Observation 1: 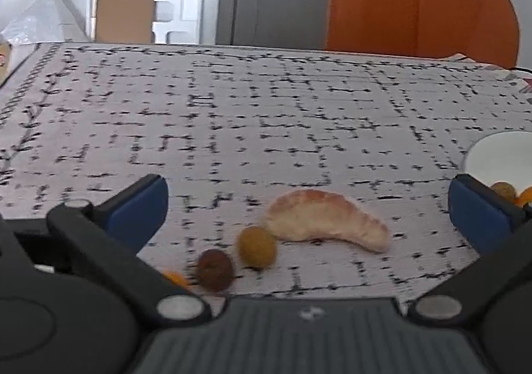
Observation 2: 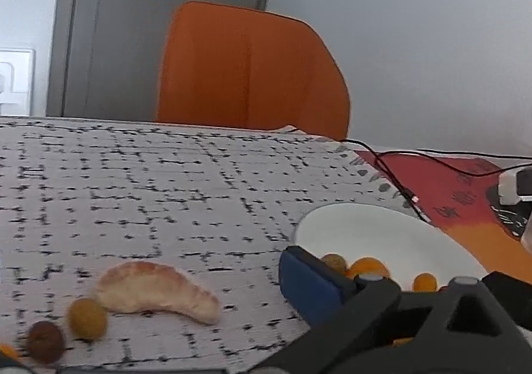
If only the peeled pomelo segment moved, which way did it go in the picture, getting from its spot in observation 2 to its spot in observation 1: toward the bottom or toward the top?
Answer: Toward the top
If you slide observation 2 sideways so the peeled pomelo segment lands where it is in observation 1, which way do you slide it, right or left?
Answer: Right
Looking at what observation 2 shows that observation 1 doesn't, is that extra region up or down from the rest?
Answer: Up
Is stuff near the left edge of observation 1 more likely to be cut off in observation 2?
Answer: Yes
